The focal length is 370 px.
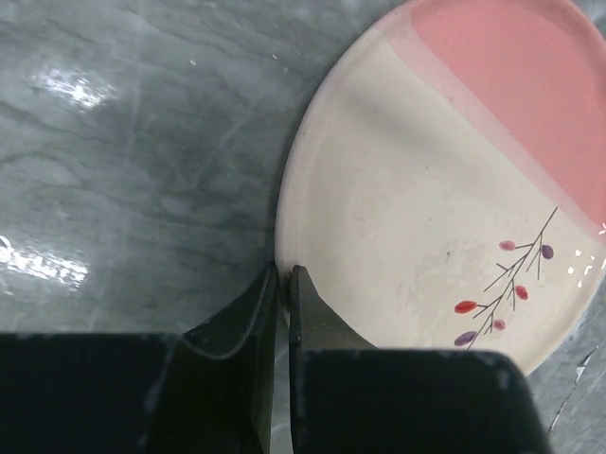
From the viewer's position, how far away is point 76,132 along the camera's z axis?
0.384ft

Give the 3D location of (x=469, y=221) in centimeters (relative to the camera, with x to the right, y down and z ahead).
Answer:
(7.8, -0.4, 17.3)

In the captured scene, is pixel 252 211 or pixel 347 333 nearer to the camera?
pixel 347 333

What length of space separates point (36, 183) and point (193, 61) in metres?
0.064

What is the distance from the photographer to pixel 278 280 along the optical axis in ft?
0.404

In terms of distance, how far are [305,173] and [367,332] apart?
0.261 ft

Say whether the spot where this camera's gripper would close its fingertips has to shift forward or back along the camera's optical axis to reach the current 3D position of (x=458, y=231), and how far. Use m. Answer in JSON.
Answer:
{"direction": "forward", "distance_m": 0.023}

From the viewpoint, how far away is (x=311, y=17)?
13.5cm

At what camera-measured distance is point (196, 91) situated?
127 millimetres

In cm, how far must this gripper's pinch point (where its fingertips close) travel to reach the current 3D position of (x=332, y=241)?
2.3

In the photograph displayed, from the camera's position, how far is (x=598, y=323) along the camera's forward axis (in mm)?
259

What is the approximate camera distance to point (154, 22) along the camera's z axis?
117 mm

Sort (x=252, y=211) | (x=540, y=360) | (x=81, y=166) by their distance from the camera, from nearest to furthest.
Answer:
(x=81, y=166) < (x=252, y=211) < (x=540, y=360)

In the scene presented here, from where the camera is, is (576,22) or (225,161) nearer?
(225,161)

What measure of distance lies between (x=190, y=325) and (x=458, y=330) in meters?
0.133

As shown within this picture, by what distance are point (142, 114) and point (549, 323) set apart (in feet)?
0.770

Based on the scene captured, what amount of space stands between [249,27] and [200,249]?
82 millimetres

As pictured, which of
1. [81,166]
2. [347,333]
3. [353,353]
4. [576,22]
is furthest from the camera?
[576,22]

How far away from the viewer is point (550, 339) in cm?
21.3

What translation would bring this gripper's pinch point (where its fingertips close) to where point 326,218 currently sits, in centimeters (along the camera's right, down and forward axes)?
(1.6, -2.2, 0.2)

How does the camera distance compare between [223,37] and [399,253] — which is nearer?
[223,37]

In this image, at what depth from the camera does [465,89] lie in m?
0.156

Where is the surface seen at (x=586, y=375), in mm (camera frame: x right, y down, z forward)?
(211, 108, 271)

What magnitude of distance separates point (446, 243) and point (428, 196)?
2.6 centimetres

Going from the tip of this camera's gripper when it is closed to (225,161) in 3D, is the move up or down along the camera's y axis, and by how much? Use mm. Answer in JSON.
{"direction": "up", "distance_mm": 43}

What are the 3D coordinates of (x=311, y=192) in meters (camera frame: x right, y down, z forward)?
(0.004, -0.015, 0.147)

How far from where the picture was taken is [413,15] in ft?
0.470
